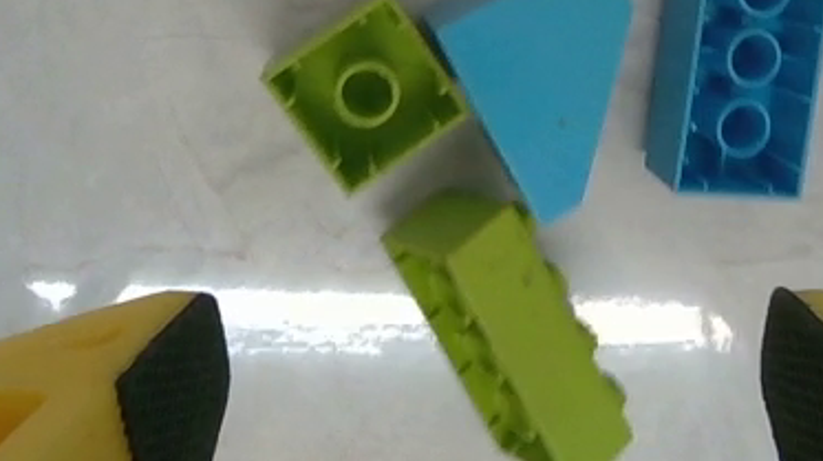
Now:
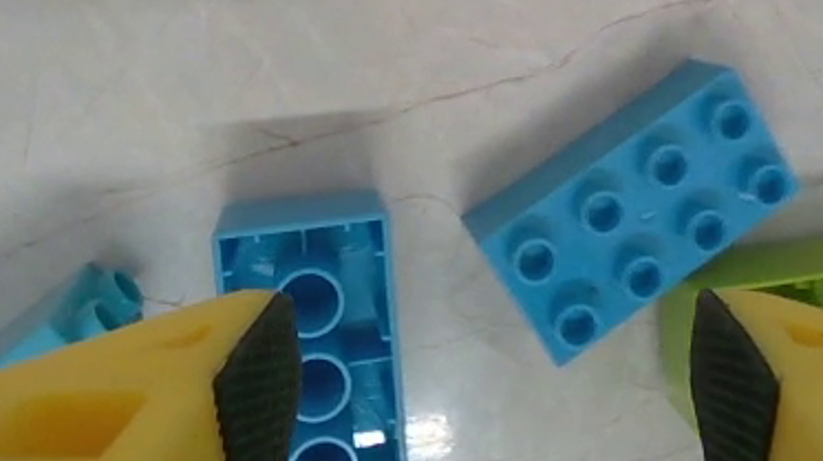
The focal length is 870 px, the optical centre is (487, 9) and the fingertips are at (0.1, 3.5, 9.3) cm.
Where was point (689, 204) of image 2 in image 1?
out of view
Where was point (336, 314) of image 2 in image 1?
out of view
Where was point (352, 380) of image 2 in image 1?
[781, 60]
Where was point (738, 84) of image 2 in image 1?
out of view
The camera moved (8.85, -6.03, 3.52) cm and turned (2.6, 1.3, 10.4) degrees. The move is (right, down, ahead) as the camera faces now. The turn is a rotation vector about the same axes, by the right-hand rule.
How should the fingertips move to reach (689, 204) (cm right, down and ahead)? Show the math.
Same point in image 1: out of view, so can't triangulate
Depth ~ 17.6 cm
Right of the camera = (x - centre x) * depth / focal length = (689 - 487) * 17.6 / 870 = 4.1 cm
Down from the camera = (y - centre y) * depth / focal length = (204 - 9) * 17.6 / 870 = 3.9 cm
Offset = (right, down, depth) - fingertips = (4.1, 3.9, 17.6) - (0.1, 3.5, 9.3) = (4.0, 0.4, 8.3) cm
Between the fingers? no
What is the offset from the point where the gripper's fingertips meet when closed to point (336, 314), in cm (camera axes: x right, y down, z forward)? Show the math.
Same point in image 1: out of view, so can't triangulate
Depth ~ 15.8 cm
Right of the camera = (x - centre x) * depth / focal length = (336 - 487) * 15.8 / 870 = -2.7 cm
Down from the camera = (y - centre y) * depth / focal length = (314 - 9) * 15.8 / 870 = 5.5 cm
Offset = (right, down, depth) - fingertips = (-2.7, 5.5, 15.8) - (0.1, 3.5, 9.3) = (-2.8, 2.0, 6.5) cm
Between the fingers? no
